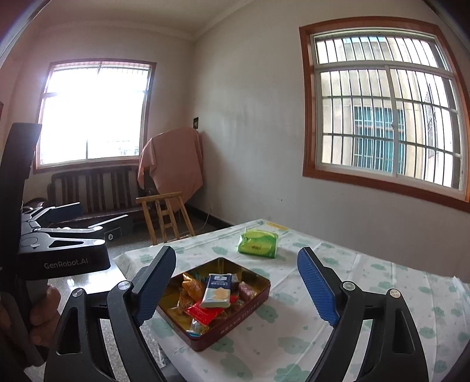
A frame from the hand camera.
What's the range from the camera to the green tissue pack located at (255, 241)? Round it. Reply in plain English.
From the lens, the green tissue pack located at (255, 241) is about 62 cm away.

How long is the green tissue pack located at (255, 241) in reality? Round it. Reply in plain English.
The span of the green tissue pack located at (255, 241) along its longest direction is 13 cm.

